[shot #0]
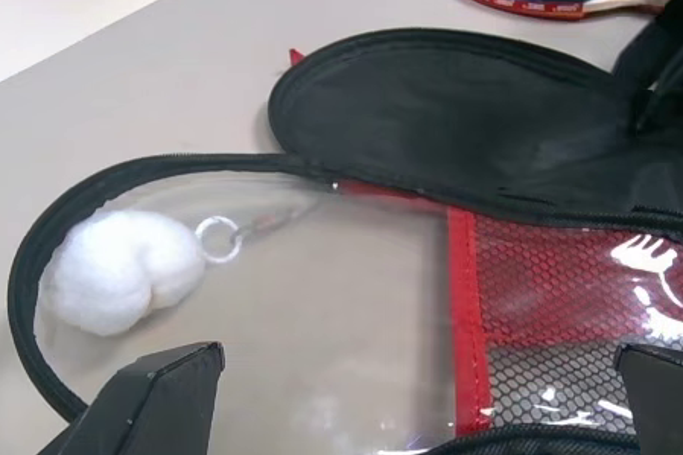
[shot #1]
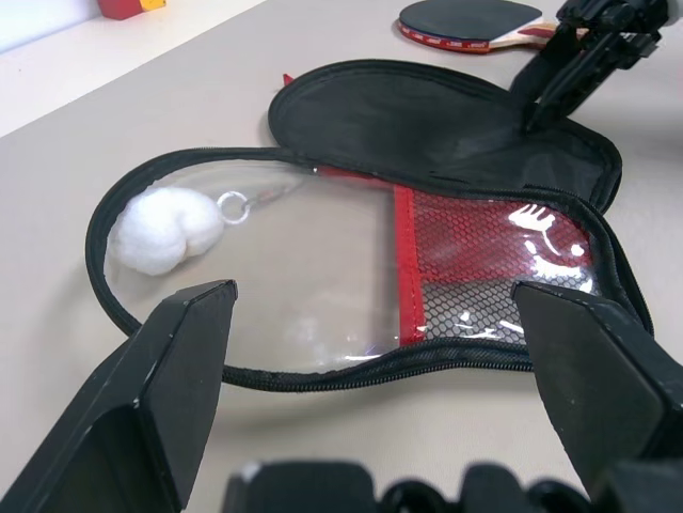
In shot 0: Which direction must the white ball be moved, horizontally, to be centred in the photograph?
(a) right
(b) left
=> (a)
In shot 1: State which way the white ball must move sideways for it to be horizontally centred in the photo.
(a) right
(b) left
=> (a)
